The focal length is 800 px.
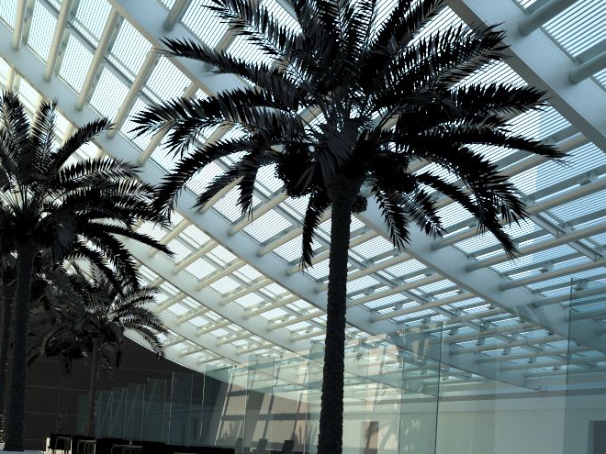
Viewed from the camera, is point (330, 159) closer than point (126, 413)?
Yes

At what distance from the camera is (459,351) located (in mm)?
9298

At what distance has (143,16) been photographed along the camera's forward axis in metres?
15.7

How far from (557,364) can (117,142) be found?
15.8 metres

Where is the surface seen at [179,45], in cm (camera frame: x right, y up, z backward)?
(-137, 195, -962)

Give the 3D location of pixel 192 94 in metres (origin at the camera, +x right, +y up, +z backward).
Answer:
(-2.21, 2.58, -17.15)

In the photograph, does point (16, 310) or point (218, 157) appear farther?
point (16, 310)

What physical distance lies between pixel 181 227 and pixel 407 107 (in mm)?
14586

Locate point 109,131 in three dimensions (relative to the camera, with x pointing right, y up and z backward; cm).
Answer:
(-477, 227, -2097)

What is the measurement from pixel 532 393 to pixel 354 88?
13.2 feet

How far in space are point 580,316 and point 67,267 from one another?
30.3 m

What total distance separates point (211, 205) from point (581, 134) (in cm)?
1098

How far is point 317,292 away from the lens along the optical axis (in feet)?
74.0

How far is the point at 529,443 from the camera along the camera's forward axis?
25.7 ft

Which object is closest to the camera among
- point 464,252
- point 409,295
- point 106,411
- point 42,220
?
point 42,220

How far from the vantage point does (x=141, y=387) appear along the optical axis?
24.9 metres

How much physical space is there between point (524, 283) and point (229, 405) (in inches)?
268

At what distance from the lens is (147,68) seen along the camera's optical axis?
17.4 meters

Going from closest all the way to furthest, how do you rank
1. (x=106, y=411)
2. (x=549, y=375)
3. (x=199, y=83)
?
(x=549, y=375) < (x=199, y=83) < (x=106, y=411)

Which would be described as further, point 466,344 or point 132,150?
point 132,150

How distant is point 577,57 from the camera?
11.5 metres

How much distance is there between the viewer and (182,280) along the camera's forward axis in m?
27.5

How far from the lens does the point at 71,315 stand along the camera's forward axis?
25625 mm
